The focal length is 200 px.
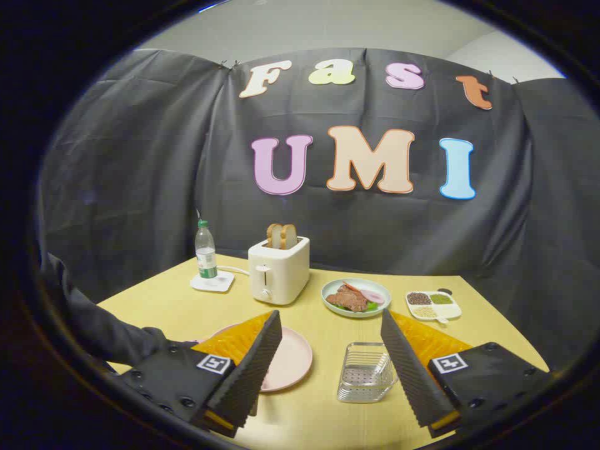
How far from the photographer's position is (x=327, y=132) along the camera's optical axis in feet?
2.701

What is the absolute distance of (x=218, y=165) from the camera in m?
0.962

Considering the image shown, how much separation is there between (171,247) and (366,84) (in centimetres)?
134.9

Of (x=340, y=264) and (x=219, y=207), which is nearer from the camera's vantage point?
(x=340, y=264)

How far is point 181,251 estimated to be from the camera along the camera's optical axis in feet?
3.099

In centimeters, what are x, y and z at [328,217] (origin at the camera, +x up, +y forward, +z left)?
(3.8, 86.2, -11.9)

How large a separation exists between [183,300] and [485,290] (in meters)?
1.199

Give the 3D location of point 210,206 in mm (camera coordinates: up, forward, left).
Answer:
(108, 965, 457)

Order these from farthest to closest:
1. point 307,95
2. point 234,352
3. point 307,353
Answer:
point 307,95, point 307,353, point 234,352

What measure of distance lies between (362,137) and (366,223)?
1.420 ft

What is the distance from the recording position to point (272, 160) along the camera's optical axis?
0.907m

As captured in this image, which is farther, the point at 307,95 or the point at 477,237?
the point at 307,95

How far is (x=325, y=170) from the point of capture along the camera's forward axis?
846 millimetres

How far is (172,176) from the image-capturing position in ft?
2.909

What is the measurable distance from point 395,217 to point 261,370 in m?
0.814

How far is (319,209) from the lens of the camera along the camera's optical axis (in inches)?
34.27

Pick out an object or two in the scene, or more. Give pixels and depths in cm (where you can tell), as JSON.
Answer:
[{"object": "pink plate", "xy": [292, 359], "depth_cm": 31.2}, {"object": "dark sleeve", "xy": [88, 319]}, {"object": "wire cutlery holder", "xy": [364, 371]}, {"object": "white toaster", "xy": [278, 270], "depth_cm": 49.8}, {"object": "yellow table", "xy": [320, 412]}, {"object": "water bottle", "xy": [205, 251]}]

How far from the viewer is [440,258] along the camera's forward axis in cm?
69.0
